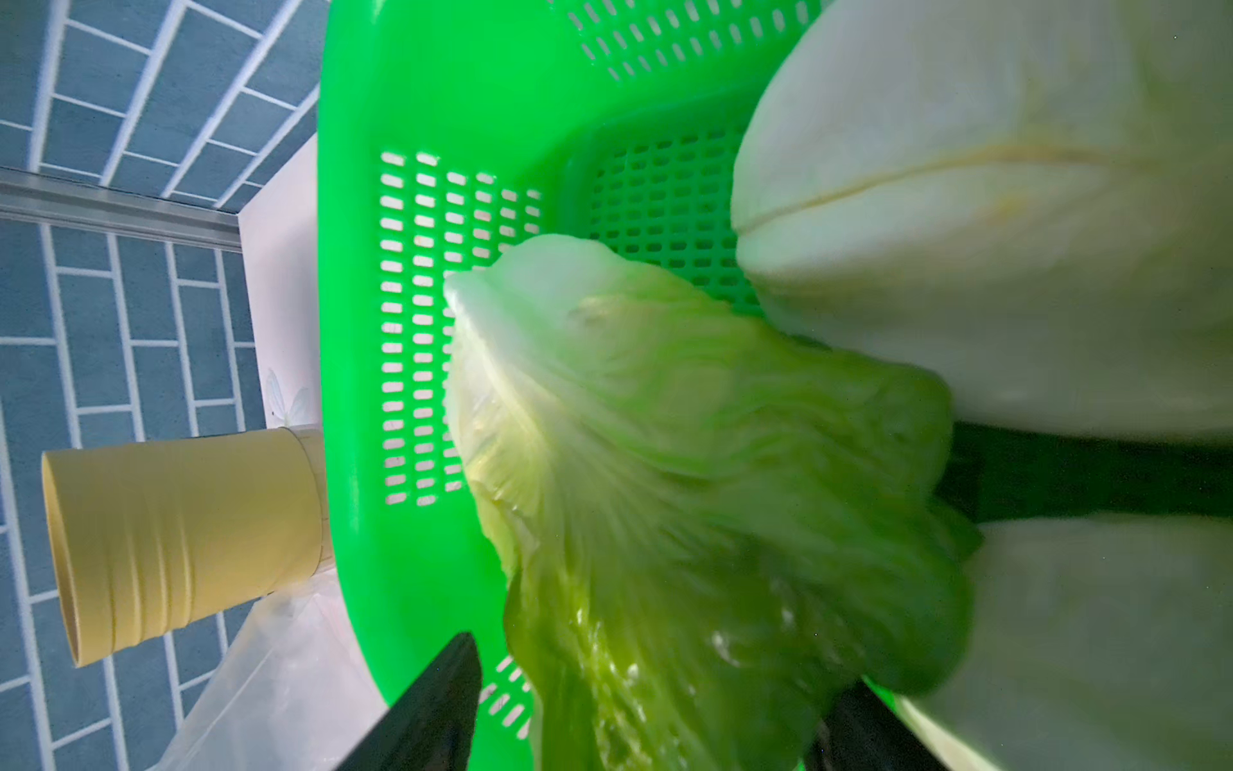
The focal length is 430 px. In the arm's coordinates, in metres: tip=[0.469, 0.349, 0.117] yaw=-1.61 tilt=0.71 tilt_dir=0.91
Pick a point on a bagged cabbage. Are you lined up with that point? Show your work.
Bagged cabbage: pixel (982, 191)
Going straight down, the gripper lands at: (625, 647)
Error right in the picture ~ 0.057 m
Error up in the picture ~ 0.083 m
Picture right, in the arm's axes = (cos(yaw), sin(yaw)) = (cos(-1.61), sin(-1.61)) = (-0.039, -0.999)
Picture up, in the arm's axes = (-sin(yaw), cos(yaw)) = (0.999, -0.039)
Move = error right * picture right + error up * picture up = 0.057 * (-0.039, -0.999) + 0.083 * (0.999, -0.039) = (0.081, -0.060) m
New position = tip + move = (0.469, 0.349) + (0.081, -0.060) = (0.550, 0.289) m
Length of the move = sqrt(0.081**2 + (-0.060)**2) = 0.101 m
Lined up (within 0.02 m)? 0.101 >= 0.02, so no
